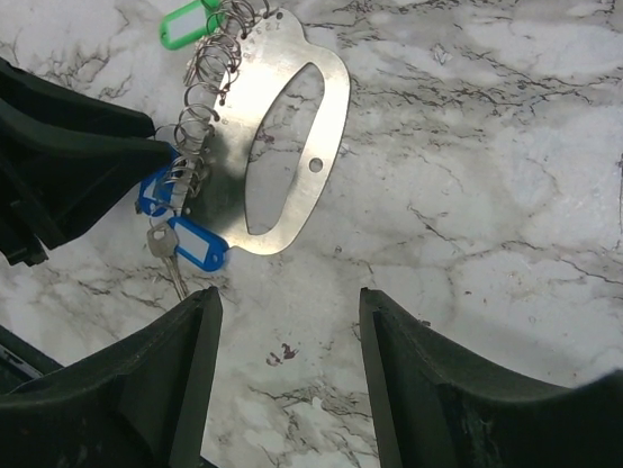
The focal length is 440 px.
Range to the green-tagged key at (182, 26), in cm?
Roughly 27.6 cm.
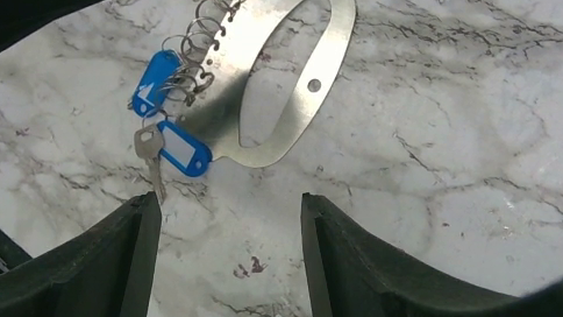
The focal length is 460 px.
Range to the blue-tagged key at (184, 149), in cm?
Roughly 29.6 cm.
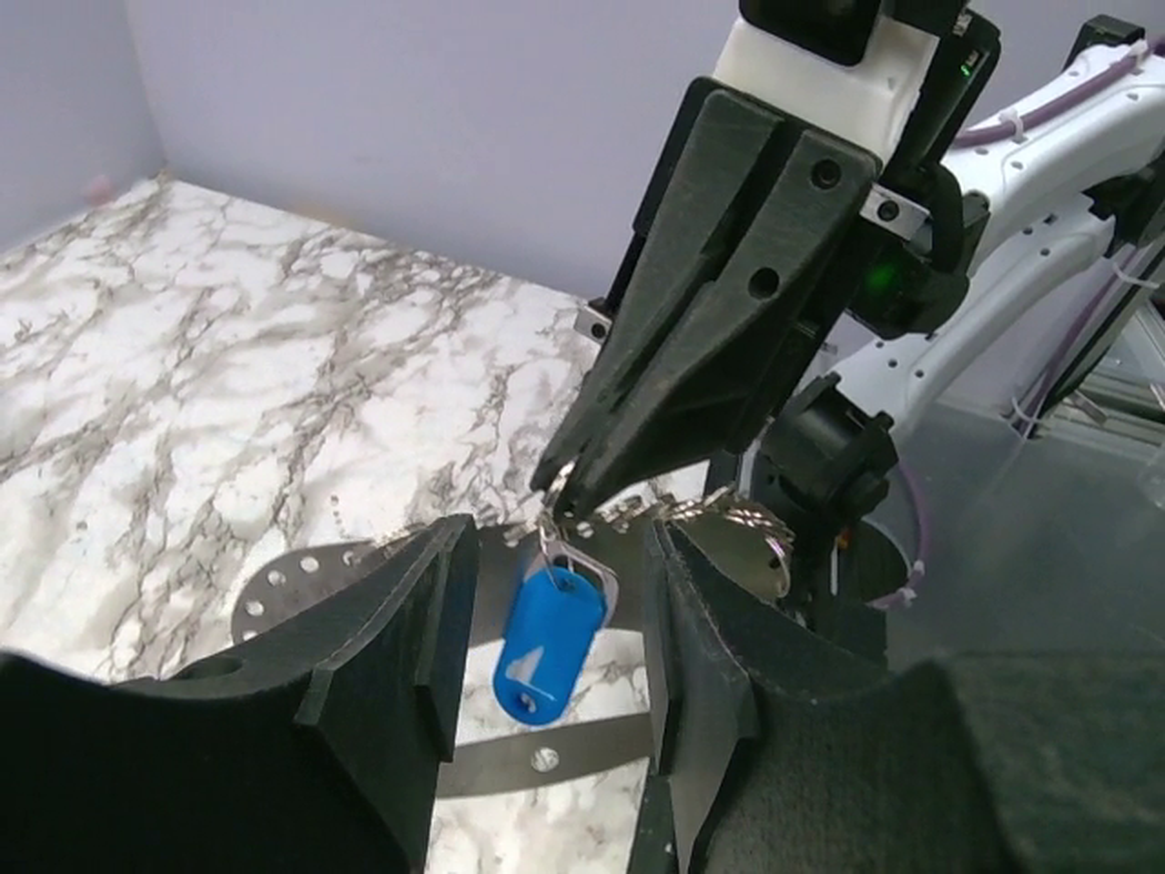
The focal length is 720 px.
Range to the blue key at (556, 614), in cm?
Roughly 17.7 cm.
